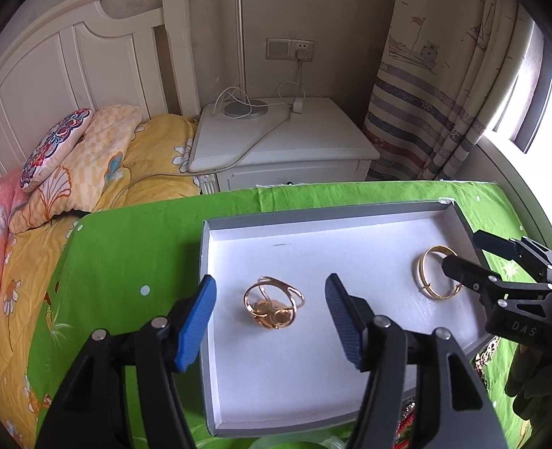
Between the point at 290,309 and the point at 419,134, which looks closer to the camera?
the point at 290,309

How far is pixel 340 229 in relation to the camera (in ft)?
0.697

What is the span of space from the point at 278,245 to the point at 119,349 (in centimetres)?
15.8

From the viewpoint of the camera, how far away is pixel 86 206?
1.339 feet

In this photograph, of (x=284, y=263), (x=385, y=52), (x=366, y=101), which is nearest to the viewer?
(x=284, y=263)

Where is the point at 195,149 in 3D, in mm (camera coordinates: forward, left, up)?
(539, 214, 201)

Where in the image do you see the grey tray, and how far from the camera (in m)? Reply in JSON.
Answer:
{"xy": [209, 351], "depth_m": 0.134}

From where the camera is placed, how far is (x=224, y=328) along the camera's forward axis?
0.513ft

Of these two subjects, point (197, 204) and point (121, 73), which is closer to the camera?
point (197, 204)

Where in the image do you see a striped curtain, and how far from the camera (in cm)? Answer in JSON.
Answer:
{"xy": [437, 106], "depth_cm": 45.5}

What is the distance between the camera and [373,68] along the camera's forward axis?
0.683 meters

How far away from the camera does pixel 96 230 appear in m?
0.205

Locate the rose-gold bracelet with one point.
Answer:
[274, 307]

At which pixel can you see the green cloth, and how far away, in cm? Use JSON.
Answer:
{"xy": [135, 232], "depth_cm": 20.8}

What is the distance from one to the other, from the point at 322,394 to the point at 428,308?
126 mm

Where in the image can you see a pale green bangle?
(272, 448)

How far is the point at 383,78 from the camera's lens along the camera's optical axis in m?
0.510

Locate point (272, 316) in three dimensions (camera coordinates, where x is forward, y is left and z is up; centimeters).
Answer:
(15.1, 0.2, -6.7)

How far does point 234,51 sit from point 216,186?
0.505 meters

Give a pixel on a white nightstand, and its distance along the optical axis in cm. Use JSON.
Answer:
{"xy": [283, 146], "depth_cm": 55.0}

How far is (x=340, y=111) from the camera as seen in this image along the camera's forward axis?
71.0 cm

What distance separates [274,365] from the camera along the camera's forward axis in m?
0.141

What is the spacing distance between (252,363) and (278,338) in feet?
0.094
